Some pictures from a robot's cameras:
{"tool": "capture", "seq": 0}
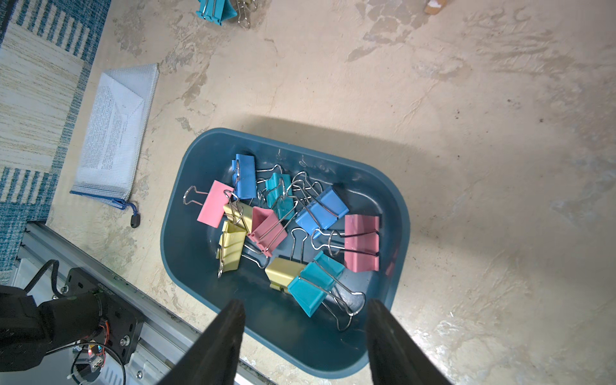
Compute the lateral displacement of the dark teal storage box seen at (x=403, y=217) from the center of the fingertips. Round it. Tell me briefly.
Probably 0.07 m to the right.
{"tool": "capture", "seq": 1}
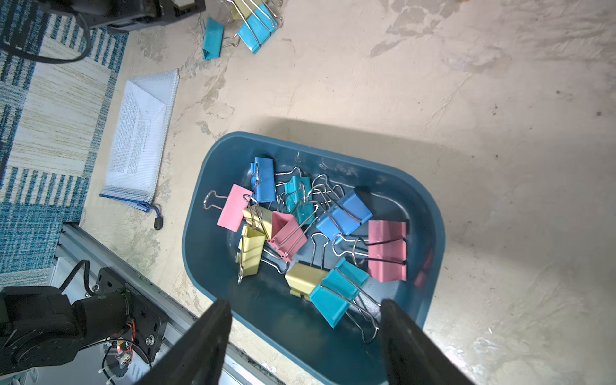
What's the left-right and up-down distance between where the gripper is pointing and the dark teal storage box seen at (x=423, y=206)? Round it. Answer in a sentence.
Shift 0.09 m to the right and 0.01 m up.
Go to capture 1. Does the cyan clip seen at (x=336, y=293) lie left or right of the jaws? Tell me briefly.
Right!
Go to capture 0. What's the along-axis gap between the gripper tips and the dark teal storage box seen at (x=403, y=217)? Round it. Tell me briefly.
Something like 0.08 m.
